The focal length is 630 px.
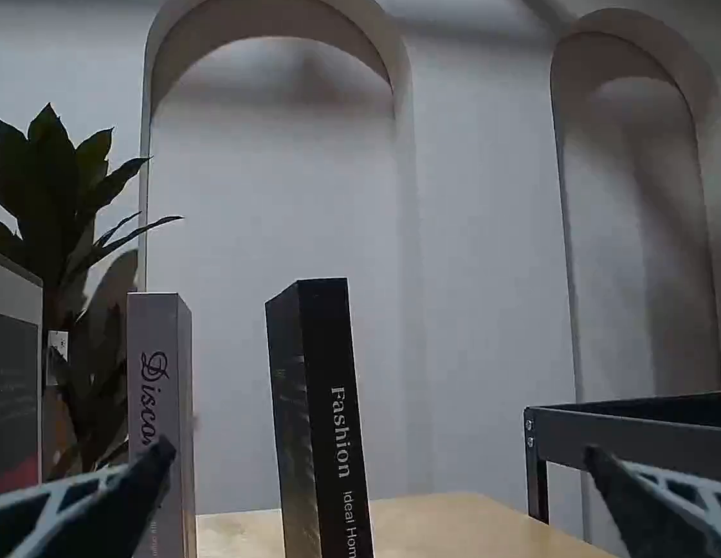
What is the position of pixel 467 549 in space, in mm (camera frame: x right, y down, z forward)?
(105, 270, 603)

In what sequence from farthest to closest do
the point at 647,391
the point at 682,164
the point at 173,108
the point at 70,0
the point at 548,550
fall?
1. the point at 682,164
2. the point at 647,391
3. the point at 173,108
4. the point at 70,0
5. the point at 548,550

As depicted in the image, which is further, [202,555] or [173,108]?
[173,108]

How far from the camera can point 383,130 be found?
2.087 metres

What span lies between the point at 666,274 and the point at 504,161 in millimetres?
854

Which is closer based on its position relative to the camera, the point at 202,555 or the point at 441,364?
the point at 202,555

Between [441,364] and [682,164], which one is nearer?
[441,364]

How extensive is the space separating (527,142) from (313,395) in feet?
5.807

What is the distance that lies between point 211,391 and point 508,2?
1.601 m

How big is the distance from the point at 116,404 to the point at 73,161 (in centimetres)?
59.0

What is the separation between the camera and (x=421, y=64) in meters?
1.951

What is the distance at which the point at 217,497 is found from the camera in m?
1.796

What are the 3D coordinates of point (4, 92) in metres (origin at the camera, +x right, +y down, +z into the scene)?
(-0.960, -0.503, 1.628)

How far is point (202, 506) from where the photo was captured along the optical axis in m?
1.783

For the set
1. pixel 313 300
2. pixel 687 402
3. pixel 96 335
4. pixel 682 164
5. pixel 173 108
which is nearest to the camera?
pixel 313 300

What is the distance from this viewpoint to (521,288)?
1.913 meters

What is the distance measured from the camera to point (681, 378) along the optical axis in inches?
88.02

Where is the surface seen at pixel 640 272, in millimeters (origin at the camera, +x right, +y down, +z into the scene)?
(1041, -28, 2259)

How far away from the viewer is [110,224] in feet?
5.424

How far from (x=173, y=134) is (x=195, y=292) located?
497 millimetres

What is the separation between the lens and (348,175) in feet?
6.674

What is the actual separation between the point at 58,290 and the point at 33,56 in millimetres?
693

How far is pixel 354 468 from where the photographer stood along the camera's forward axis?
0.409 m
